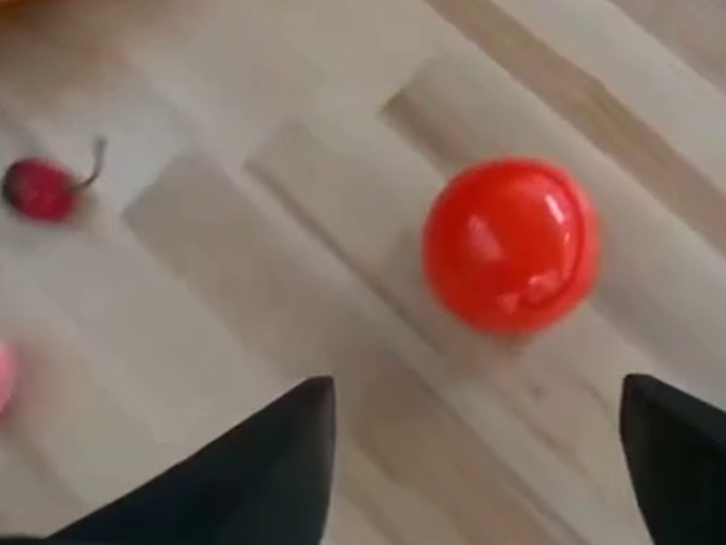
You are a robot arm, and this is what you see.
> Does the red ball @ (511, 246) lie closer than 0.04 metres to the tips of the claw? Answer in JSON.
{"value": false}
